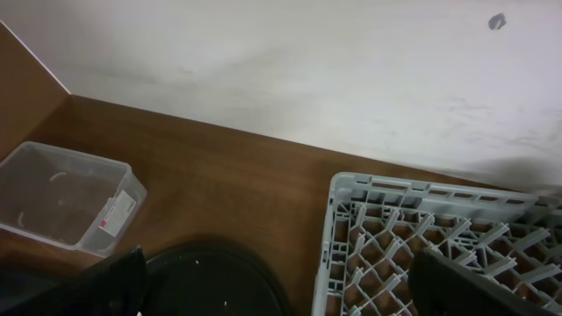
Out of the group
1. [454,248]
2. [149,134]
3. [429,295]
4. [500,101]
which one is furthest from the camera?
[149,134]

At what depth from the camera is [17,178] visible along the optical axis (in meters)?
0.65

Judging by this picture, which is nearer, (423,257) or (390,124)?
(423,257)

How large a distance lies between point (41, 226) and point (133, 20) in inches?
19.68

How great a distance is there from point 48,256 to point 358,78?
71.6cm

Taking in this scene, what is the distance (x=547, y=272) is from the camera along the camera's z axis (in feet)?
1.46

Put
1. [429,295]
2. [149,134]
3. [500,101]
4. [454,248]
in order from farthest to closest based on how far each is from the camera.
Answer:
[149,134], [454,248], [500,101], [429,295]

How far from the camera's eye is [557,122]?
421 millimetres

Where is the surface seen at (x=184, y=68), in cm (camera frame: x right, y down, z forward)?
(-20.4, -19.4, 61.9)

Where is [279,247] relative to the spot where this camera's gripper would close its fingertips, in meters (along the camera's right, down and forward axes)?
(0.003, 0.139, 0.454)

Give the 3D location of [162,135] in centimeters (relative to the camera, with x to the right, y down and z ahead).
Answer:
(-31.1, -5.7, 75.9)

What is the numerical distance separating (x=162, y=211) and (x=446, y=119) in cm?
58.9

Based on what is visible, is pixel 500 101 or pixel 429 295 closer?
pixel 429 295

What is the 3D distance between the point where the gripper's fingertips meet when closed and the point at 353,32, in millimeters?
405

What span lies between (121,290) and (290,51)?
1.530 feet

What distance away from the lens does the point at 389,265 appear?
492mm

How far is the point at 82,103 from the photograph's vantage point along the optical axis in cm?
88.3

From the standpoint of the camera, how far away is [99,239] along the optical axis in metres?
0.54

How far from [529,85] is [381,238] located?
1.058 feet

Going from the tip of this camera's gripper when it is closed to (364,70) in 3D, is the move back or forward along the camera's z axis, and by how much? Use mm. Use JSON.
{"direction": "forward", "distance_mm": 369}

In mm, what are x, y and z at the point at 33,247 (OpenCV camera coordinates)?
(-528, 195, 609)

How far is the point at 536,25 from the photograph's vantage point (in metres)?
0.33

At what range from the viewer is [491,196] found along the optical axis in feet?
1.58

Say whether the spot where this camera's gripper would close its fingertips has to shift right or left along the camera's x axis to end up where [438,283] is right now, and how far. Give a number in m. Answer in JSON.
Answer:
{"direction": "right", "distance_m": 0.046}

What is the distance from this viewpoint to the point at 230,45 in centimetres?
52.1

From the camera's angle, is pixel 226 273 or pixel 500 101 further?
pixel 226 273

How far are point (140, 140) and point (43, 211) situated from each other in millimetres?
267
